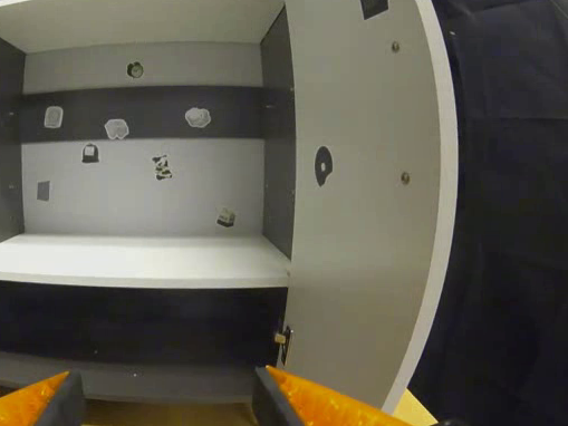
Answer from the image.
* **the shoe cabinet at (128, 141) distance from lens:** 62.4 cm
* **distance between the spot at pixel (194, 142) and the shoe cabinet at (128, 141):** 12.8 cm
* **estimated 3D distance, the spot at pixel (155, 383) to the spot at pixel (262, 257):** 26.5 cm
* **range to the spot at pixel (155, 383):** 44.1 cm
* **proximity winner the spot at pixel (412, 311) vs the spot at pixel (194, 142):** the spot at pixel (412, 311)
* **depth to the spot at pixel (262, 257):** 52.6 cm
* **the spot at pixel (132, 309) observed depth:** 67.0 cm
